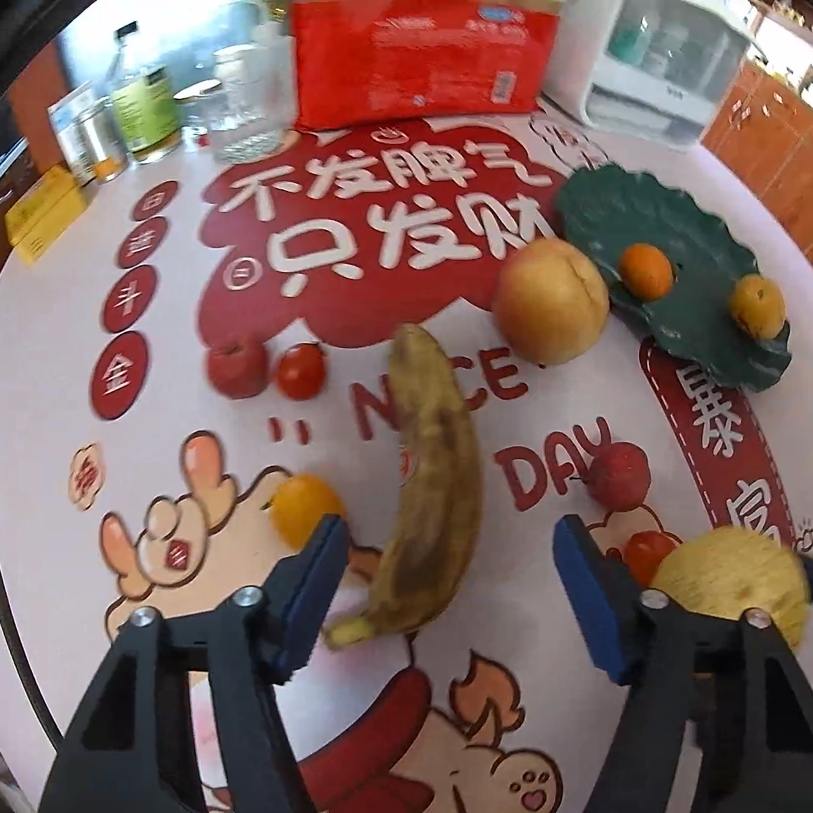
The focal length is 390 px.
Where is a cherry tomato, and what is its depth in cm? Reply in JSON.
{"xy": [302, 371], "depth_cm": 17.1}
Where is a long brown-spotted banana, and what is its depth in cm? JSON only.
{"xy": [433, 494], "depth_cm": 14.5}
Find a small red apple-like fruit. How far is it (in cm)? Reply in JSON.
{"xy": [237, 369], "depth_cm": 16.2}
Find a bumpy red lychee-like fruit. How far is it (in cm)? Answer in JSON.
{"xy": [619, 476], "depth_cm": 16.5}
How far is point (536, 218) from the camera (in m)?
0.265
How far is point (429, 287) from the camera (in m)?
0.224
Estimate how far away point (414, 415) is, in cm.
16.0
